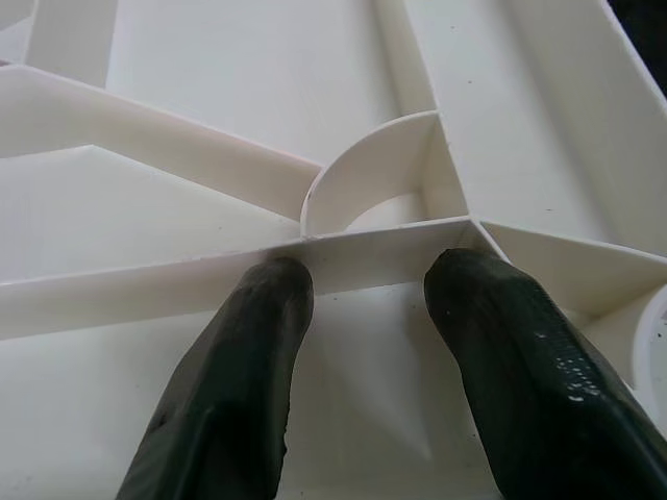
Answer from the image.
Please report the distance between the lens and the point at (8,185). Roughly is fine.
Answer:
I'd estimate 13 cm.
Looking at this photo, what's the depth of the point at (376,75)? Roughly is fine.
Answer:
Approximately 15 cm.
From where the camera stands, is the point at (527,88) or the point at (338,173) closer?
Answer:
Going with the point at (338,173).
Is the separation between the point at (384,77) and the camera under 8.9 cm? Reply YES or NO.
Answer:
NO.
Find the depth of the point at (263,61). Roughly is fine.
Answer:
Roughly 16 cm from the viewpoint.
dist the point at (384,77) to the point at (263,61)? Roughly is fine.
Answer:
Around 5 cm, point to point.
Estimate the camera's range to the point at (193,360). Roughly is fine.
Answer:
Approximately 6 cm.
